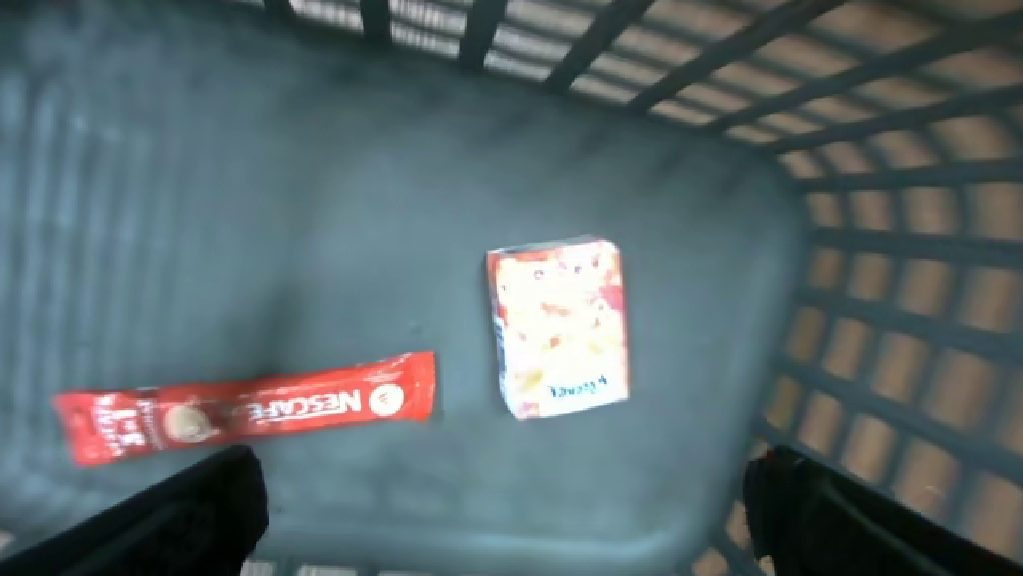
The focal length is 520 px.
Question: What would you say the width of the small orange-and-white box near 557,327 is?
[A] 1.2 inches
[B] 2.3 inches
[C] 0.6 inches
Answer: [B] 2.3 inches

Question: What's the camera's distance to the grey basket near 895,240?
[A] 8.0 inches
[B] 16.4 inches
Answer: [A] 8.0 inches

Question: How far is it from the grey basket near 895,240 over to the small orange-and-white box near 557,327?
[A] 8.8 inches
[B] 3.4 inches
[C] 14.1 inches
[D] 5.5 inches
Answer: [D] 5.5 inches

Question: From where this photo was taken, how far away is the small orange-and-white box near 557,327?
[A] 3.0 inches
[B] 5.2 inches
[C] 8.9 inches
[D] 15.4 inches
Answer: [C] 8.9 inches

